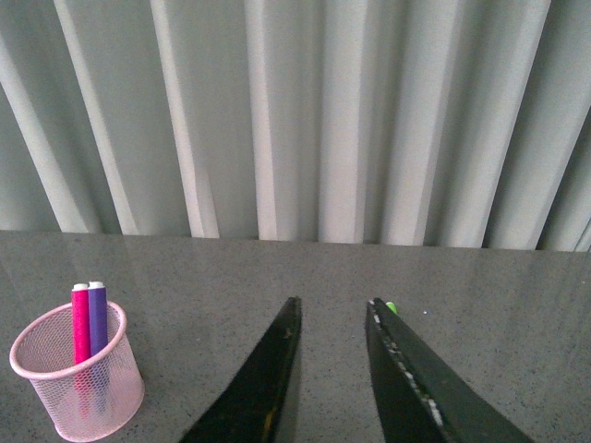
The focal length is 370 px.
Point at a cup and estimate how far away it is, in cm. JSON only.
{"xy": [79, 375], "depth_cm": 29.3}
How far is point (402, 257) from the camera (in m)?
0.604
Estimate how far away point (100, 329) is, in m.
0.339
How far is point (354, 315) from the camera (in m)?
0.484
